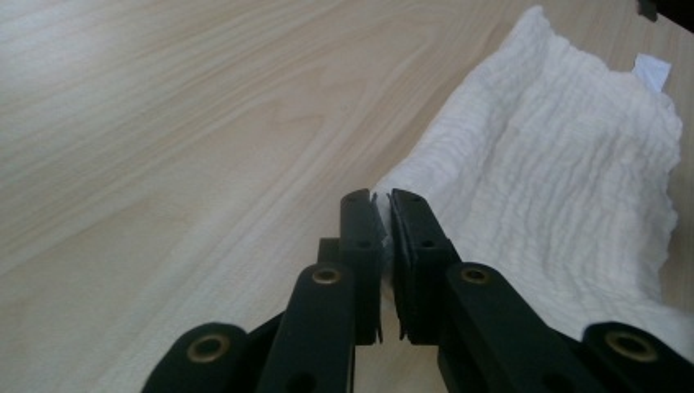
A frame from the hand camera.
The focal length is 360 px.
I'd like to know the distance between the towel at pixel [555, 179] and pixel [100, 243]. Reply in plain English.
The direct distance between the towel at pixel [555, 179] and pixel [100, 243] works out to 21.1 cm.
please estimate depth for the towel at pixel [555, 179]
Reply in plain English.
The towel at pixel [555, 179] is at a depth of 19.0 cm.
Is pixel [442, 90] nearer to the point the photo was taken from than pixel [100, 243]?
no
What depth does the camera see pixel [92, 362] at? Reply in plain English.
Along the camera's viewing axis, pixel [92, 362] is 10.6 cm out.
